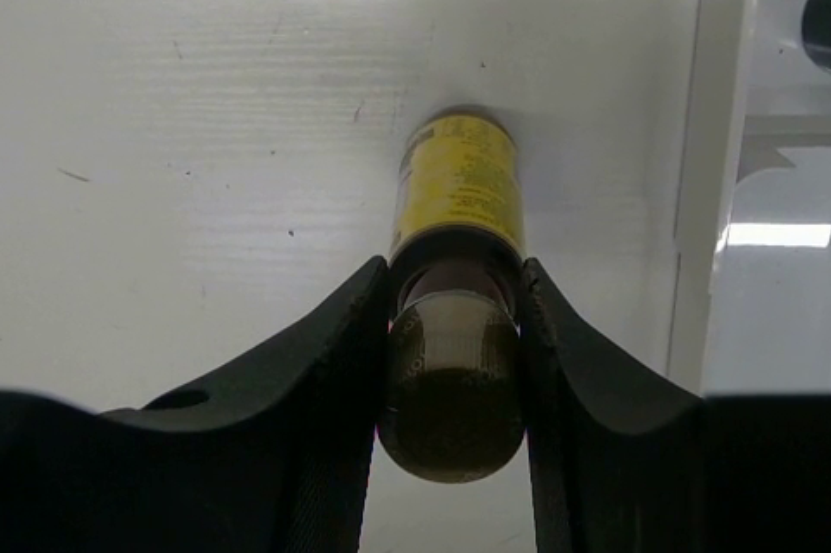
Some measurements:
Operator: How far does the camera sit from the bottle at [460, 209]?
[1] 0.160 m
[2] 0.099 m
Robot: [1]
